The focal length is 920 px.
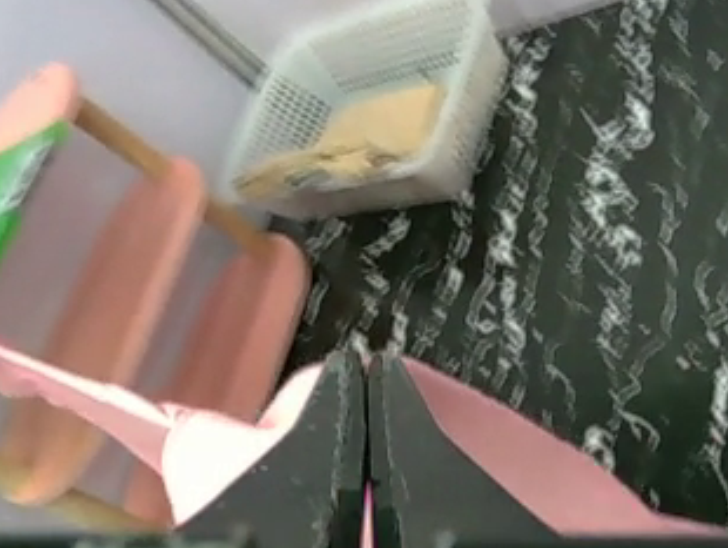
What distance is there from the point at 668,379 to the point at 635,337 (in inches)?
2.05

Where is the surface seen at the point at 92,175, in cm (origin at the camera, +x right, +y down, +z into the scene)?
(-31.7, -11.6, 107.7)

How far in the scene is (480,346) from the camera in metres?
0.863

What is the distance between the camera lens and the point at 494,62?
99.5 cm

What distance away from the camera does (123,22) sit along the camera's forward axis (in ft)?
3.699

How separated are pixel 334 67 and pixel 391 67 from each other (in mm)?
85

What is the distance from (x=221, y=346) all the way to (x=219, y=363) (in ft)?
0.073

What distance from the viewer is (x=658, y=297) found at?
762mm

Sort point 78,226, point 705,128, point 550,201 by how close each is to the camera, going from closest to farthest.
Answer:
point 705,128 → point 550,201 → point 78,226

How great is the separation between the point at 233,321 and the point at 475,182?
333mm

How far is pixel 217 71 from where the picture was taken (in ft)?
4.027

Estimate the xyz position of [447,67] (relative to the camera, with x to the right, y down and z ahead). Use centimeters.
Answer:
(10.1, -25.0, 110.7)

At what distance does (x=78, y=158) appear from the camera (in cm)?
106.4

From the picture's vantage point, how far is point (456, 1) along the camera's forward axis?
102.1cm

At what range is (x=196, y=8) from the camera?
118.3 cm

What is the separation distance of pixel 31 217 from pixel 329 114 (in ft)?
1.353

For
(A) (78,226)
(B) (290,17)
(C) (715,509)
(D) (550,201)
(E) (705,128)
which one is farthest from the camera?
(B) (290,17)

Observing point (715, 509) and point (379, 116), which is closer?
point (715, 509)

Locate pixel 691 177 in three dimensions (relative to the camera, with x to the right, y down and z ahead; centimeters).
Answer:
(28.8, -8.5, 80.2)

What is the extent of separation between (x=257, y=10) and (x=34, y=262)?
0.421 m

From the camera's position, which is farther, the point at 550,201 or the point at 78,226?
the point at 78,226

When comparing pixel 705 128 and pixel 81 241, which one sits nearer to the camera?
pixel 705 128

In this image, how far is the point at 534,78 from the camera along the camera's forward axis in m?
1.013
